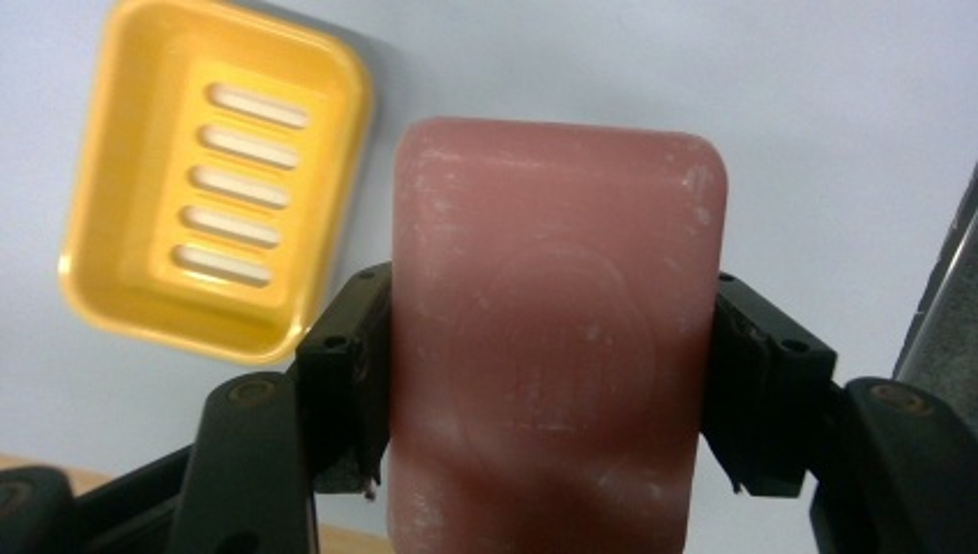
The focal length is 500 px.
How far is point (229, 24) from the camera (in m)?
0.180
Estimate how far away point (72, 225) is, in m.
0.184
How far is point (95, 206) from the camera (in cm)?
18.6
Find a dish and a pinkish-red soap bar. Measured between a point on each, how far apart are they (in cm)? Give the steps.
Dish: pixel (213, 174), depth ≈ 20.8 cm
Pinkish-red soap bar: pixel (554, 287), depth ≈ 6.7 cm
Offset in the image plane ≈ 13.1 cm
Depth offset = 20.8 - 6.7 = 14.1 cm
Straight-line distance = √(offset in the image plane² + depth offset²) = √(13.1² + 14.1²) = 19.2 cm
